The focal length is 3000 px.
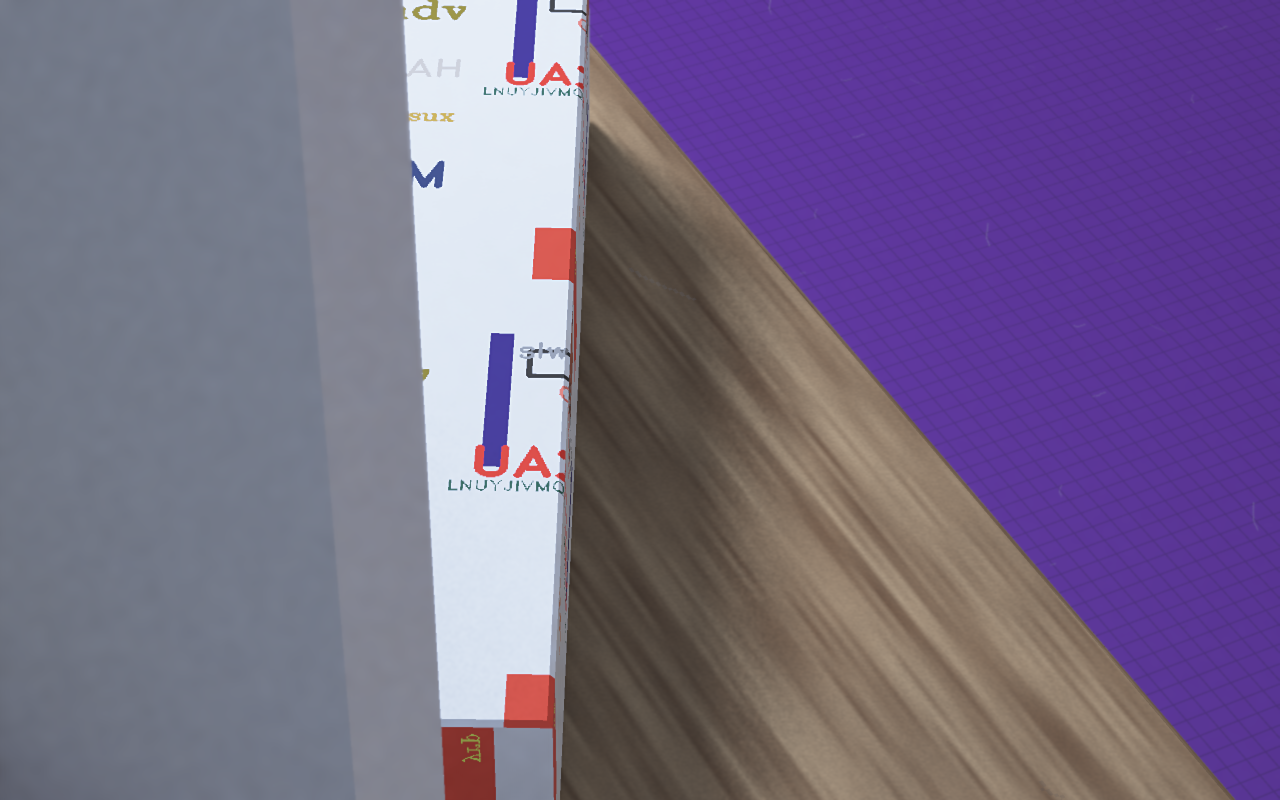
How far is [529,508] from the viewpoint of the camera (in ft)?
1.493

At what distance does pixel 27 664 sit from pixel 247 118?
0.295 ft

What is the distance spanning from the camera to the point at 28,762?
306 mm

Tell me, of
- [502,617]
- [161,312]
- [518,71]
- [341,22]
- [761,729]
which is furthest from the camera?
[518,71]

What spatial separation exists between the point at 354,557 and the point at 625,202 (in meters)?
0.329

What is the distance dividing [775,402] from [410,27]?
0.098m

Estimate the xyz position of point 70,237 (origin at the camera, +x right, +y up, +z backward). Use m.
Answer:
(-0.047, 0.013, -0.248)

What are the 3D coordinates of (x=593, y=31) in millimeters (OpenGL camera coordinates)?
(-34, 266, -2161)

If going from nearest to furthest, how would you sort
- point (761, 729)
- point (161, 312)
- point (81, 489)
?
point (161, 312), point (81, 489), point (761, 729)

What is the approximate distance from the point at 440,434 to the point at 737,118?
5.346ft

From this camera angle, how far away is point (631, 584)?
1.635ft

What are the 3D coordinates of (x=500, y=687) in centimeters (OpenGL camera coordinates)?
(-2.0, -4.1, -42.7)

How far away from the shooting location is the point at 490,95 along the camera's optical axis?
53.6cm

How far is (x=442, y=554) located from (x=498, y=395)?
0.037 meters

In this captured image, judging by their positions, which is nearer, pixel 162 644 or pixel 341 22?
pixel 341 22

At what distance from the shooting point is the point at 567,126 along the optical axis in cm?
52.9

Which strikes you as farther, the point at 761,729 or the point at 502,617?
the point at 761,729

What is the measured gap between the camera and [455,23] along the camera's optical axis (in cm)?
55.3

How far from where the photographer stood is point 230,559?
260 millimetres

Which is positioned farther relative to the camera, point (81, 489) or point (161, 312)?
point (81, 489)

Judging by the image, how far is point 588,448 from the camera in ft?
1.719

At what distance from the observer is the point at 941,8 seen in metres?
2.186
